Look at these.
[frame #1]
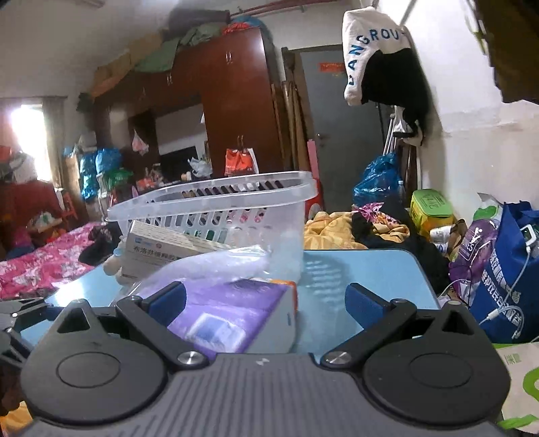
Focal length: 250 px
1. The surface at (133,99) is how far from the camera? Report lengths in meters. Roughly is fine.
~2.6 m
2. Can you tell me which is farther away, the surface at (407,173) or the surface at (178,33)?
the surface at (178,33)
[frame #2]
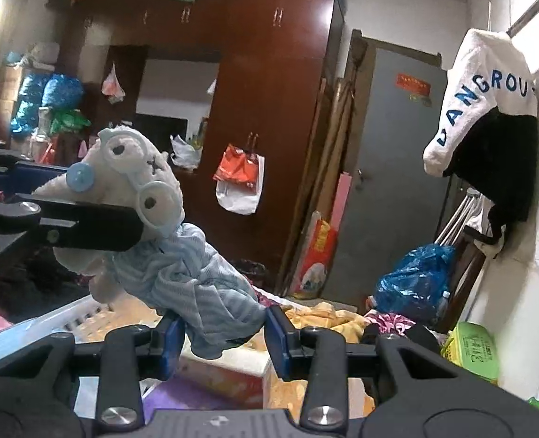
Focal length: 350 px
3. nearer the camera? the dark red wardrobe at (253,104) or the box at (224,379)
the box
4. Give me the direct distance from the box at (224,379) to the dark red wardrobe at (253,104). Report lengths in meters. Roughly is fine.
~2.3 m
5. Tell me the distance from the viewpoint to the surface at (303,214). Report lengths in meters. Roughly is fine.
~2.6 m
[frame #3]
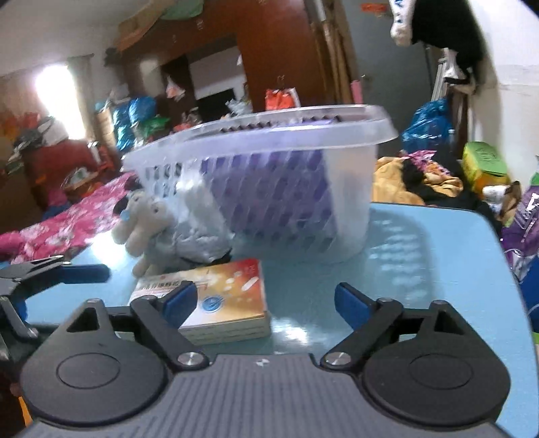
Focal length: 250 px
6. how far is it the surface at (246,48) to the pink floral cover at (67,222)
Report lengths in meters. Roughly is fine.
~2.2 m
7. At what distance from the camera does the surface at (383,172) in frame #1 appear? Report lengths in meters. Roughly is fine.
~1.4 m
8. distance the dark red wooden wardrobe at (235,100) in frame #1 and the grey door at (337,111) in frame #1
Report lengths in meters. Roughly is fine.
~1.1 m
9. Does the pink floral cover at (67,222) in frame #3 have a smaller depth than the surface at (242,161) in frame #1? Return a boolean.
true
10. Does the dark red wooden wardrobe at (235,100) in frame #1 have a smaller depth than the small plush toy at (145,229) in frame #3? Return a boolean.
false
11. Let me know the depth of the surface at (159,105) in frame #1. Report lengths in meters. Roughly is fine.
~2.5 m
